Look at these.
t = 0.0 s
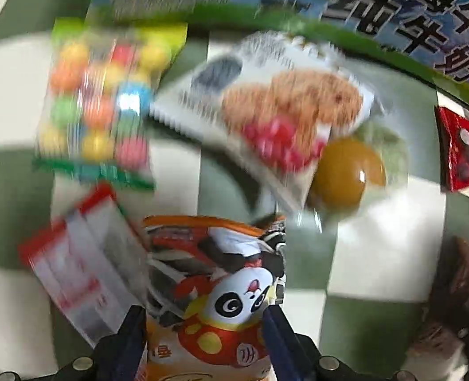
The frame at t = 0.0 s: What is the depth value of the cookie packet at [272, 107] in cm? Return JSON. {"result_cm": 11.2}
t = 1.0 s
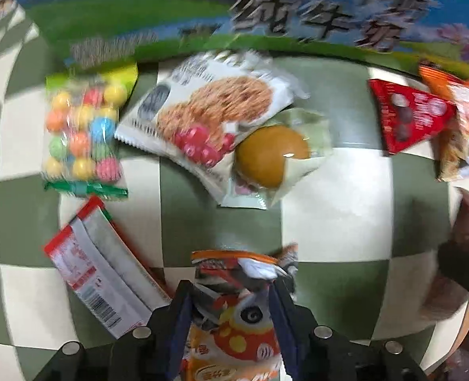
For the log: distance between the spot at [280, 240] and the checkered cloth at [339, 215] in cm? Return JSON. {"result_cm": 4.7}
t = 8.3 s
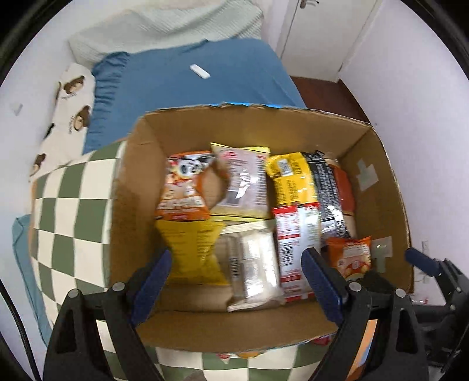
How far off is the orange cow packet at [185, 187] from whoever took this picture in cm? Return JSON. {"result_cm": 22.7}
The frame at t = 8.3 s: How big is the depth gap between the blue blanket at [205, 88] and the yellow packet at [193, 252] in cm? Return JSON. {"result_cm": 58.2}
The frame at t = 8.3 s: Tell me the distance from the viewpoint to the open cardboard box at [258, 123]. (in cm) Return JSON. {"result_cm": 21.8}
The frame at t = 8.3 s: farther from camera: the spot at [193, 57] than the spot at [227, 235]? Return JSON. {"result": true}
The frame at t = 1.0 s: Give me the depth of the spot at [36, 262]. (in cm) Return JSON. {"result_cm": 15.2}
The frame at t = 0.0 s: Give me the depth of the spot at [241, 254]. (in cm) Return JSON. {"result_cm": 10.3}
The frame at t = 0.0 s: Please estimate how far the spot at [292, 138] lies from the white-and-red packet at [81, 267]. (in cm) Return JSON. {"result_cm": 11.5}
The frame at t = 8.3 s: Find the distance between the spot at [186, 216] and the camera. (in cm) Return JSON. {"result_cm": 22.0}
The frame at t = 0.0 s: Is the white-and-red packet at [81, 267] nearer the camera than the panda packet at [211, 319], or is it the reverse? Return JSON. {"result": "panda packet"}
